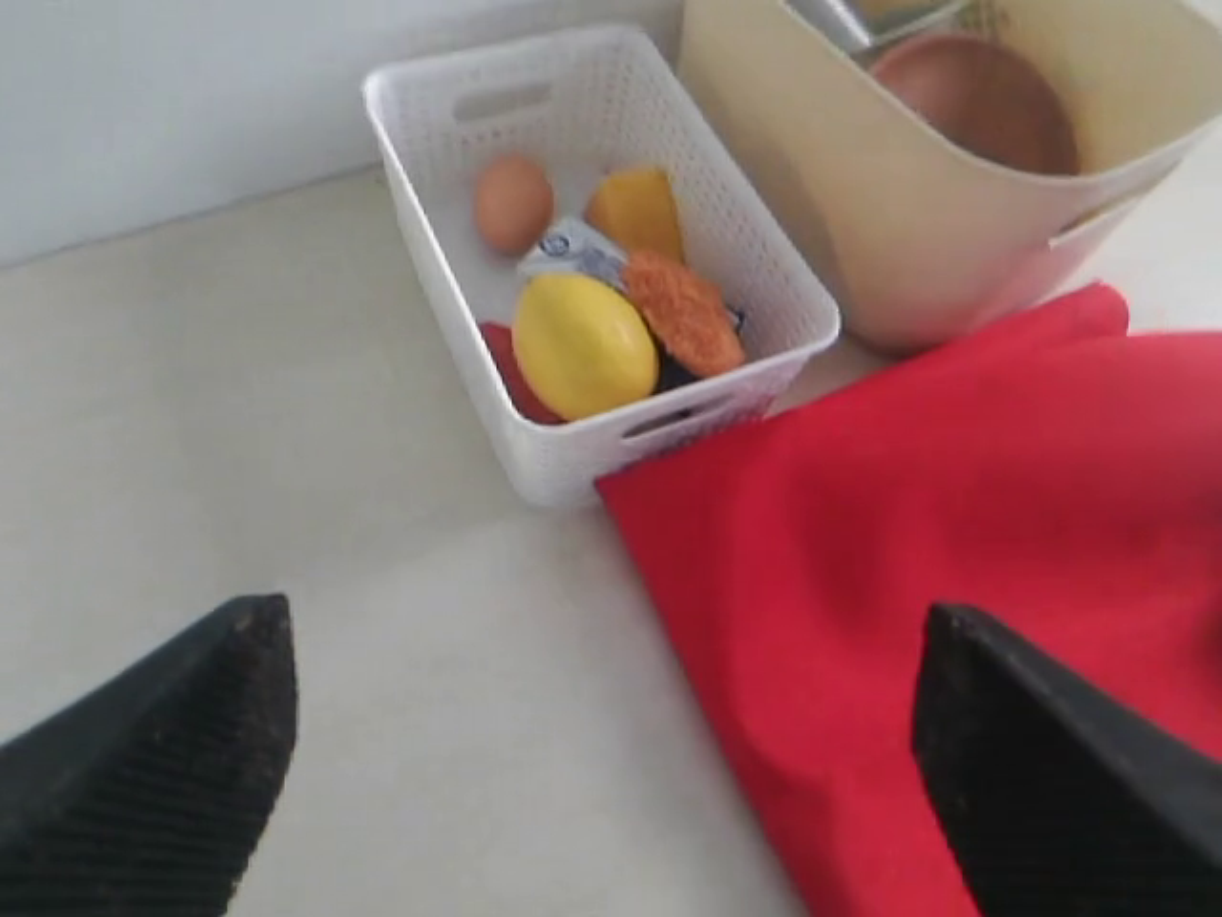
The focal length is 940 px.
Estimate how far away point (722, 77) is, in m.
0.48
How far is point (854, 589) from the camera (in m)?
0.41
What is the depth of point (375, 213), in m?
0.51
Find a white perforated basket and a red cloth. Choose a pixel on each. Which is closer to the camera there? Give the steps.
White perforated basket: at (583, 100), depth ≈ 50.0 cm
Red cloth: at (1024, 472), depth ≈ 44.1 cm
Compare the depths: 44.1 < 50.0
Closer to the camera: red cloth
